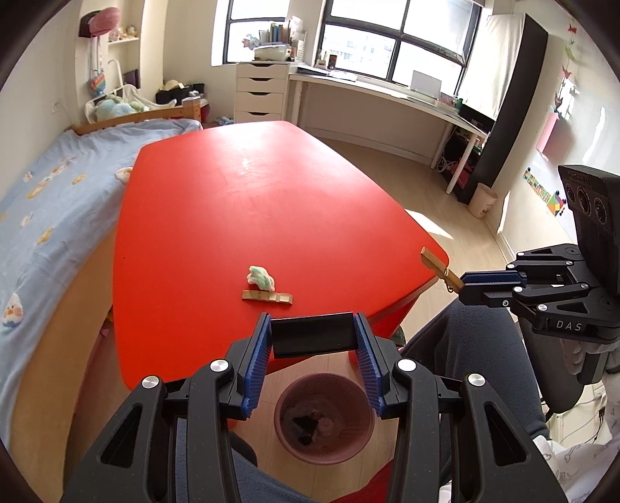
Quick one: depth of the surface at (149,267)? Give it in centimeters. 27.5 centimeters, roughly.
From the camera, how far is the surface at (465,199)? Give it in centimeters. Looks like 156.3 centimeters.
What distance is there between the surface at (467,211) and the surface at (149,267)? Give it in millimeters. I'd say 1956 millimeters.
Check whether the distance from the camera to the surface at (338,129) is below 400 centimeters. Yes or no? yes
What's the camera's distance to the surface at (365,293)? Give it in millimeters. About 301 millimeters.
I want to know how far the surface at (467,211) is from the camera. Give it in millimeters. Somewhere near 1545 millimeters.
